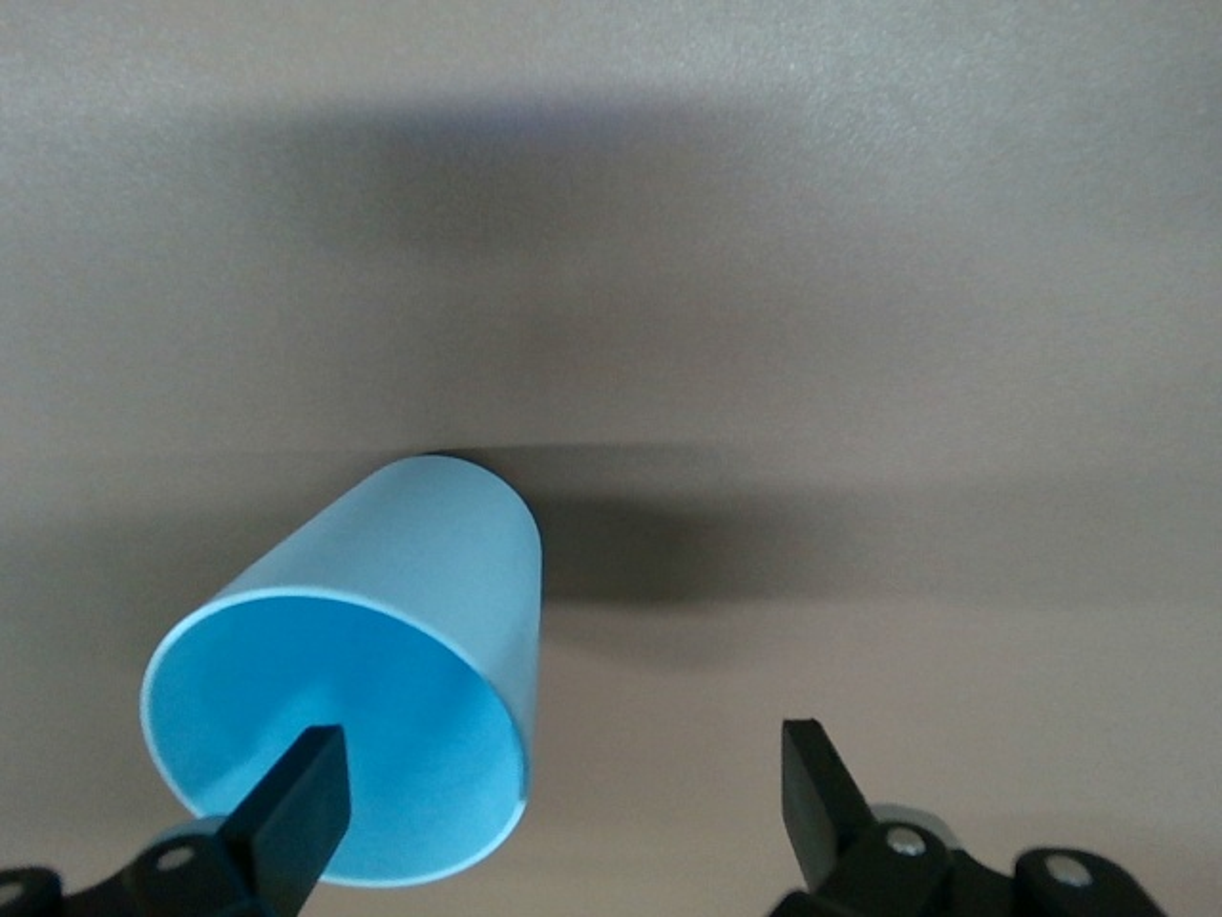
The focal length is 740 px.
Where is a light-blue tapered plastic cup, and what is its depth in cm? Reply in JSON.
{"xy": [443, 593], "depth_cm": 14.6}
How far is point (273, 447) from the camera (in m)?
0.211
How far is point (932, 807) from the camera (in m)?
0.253
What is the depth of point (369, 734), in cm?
18.9
